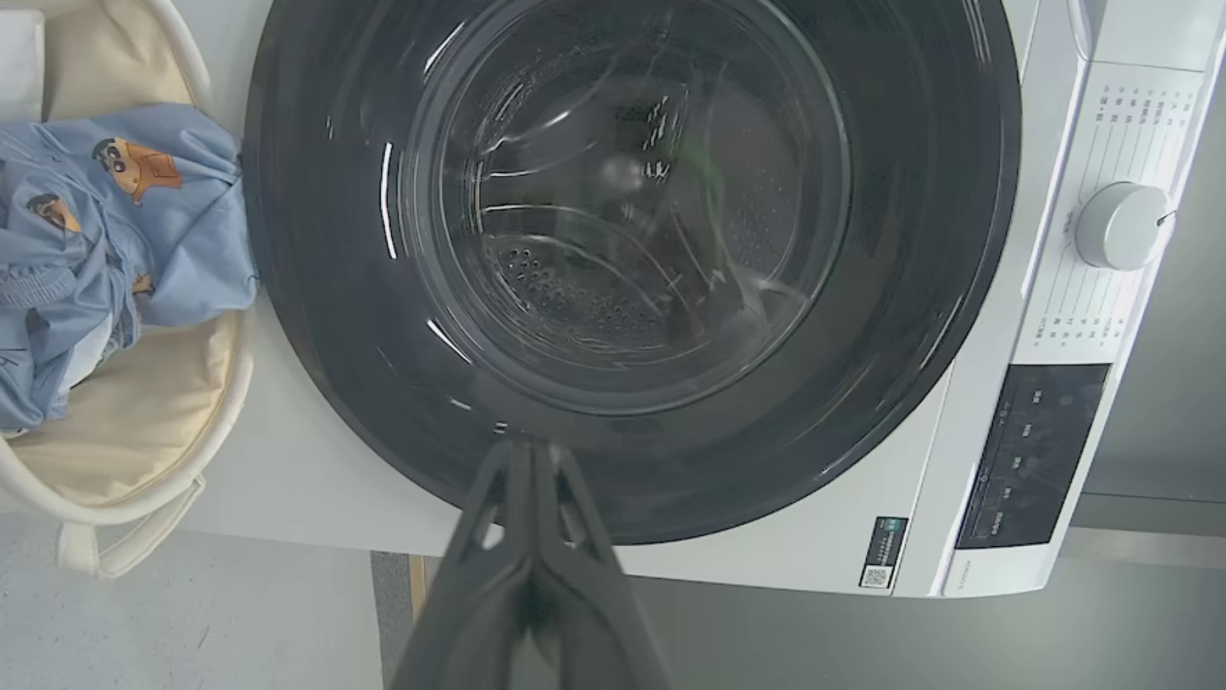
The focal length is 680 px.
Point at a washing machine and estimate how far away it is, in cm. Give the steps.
Position in the image: (715, 168)
Edge pixels: (246, 193), (1160, 255)
Size in the image = √((1160 − 246)² + (255 − 193)²) = 916 px
True size ≈ 57.6 cm
Distance from the camera = focal length × true size / size in the image = 680 × 57.6 / 916 = 42.8 cm
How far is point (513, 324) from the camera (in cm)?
50.7
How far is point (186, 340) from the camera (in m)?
0.47
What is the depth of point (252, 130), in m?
0.43
